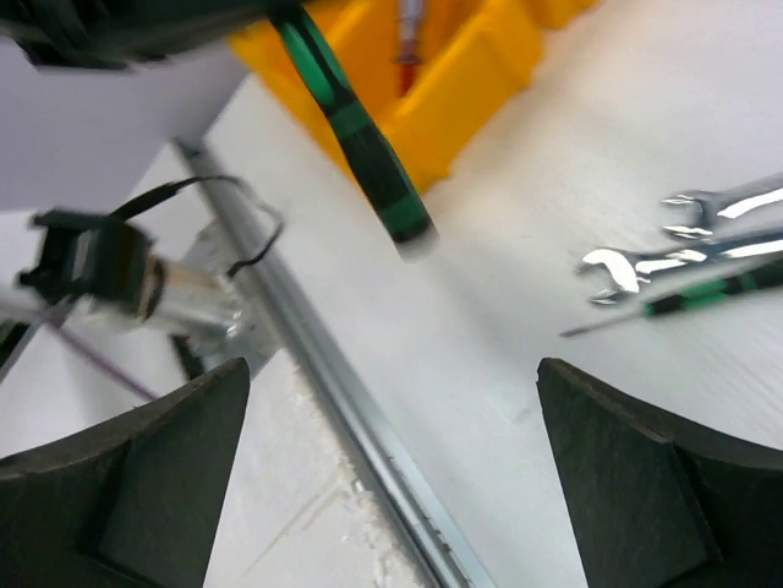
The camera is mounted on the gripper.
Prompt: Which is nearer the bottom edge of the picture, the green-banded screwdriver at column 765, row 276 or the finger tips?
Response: the finger tips

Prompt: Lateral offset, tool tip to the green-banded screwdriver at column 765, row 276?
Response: 0.188 meters to the right

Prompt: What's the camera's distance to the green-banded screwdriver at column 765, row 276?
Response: 0.239 meters

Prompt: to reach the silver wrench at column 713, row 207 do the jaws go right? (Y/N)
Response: Y

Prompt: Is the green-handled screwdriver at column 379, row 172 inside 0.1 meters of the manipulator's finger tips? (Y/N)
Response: Y

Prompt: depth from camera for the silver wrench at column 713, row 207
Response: 0.265 meters

